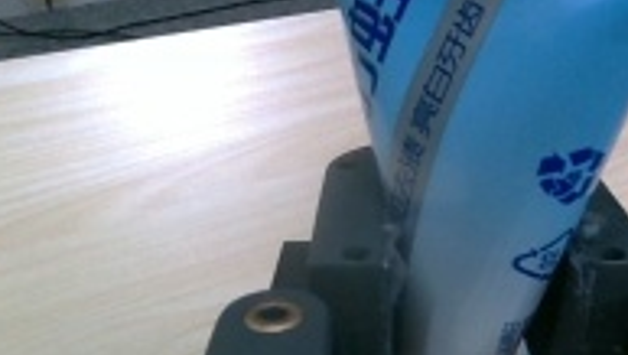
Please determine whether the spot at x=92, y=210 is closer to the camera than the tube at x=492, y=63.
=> No.
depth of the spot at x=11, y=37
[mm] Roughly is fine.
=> 1357 millimeters.
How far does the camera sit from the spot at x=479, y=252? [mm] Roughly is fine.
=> 79 millimeters.
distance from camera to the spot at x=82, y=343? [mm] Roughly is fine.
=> 255 millimeters.
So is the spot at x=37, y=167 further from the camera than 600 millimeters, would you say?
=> No.
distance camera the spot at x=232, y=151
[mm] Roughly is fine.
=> 330 millimeters.
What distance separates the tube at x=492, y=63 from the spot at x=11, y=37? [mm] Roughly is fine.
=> 1430 millimeters.
